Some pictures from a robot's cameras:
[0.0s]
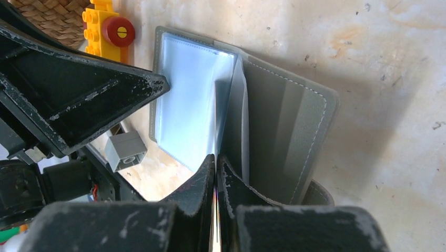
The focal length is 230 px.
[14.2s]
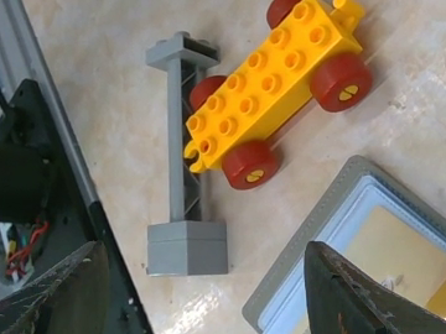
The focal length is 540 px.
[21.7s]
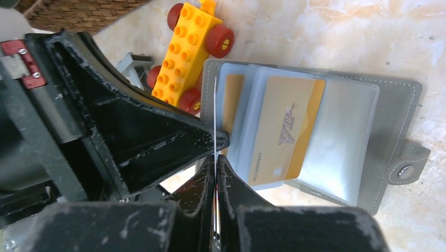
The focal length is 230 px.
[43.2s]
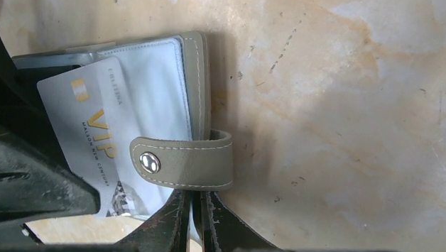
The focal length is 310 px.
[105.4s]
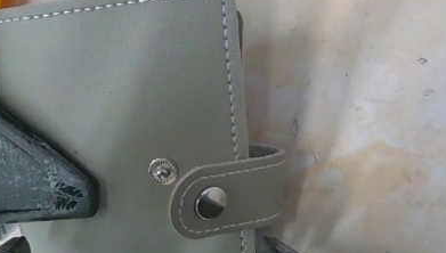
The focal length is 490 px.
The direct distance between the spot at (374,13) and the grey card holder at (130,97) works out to 7.3 cm.
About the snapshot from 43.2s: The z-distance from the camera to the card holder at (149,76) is 13.6 cm.
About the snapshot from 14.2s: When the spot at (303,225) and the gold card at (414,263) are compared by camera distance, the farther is the spot at (303,225).
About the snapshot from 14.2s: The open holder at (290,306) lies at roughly 25.6 cm from the camera.
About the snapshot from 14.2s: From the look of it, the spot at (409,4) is 24.6 cm from the camera.
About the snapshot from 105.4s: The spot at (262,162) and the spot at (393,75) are 4.4 cm apart.
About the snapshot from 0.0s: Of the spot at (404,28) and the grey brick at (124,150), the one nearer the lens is the spot at (404,28).
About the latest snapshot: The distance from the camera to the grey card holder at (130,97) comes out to 14.0 cm.
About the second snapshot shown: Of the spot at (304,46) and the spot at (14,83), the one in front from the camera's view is the spot at (304,46).
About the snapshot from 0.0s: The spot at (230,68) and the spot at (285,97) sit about 4.1 cm from each other.
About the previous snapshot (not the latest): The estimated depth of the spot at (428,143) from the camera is 10.2 cm.
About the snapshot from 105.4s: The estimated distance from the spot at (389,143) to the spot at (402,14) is 3.6 cm.
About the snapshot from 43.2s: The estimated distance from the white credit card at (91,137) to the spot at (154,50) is 6.5 cm.
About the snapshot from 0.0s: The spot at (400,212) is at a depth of 10.2 cm.
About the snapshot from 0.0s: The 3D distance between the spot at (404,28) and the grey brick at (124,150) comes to 24.3 cm.
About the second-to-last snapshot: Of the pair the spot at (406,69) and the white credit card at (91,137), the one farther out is the white credit card at (91,137).
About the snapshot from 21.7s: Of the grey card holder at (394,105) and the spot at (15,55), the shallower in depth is the spot at (15,55).
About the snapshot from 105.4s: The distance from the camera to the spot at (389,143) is 14.5 cm.
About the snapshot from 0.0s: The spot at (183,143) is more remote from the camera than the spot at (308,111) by 7.9 cm.
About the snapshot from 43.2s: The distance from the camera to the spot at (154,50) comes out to 13.0 cm.
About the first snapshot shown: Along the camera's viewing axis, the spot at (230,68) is 13.7 cm out.
